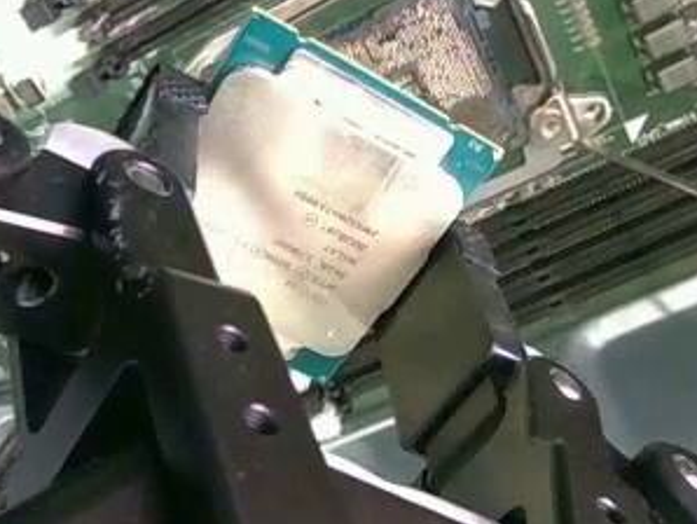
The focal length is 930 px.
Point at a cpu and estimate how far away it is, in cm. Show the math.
Position in the image: (333, 214)
Endpoints: (199, 138), (418, 269)
Apparent size = √((418 − 199)² + (269 − 138)²) = 255 px
Real size ≈ 4.2 cm
Distance = focal length × real size / apparent size = 930 × 4.2 / 255 = 15.3 cm
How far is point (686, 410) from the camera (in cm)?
24.2
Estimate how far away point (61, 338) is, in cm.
11.2
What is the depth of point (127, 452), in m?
0.08
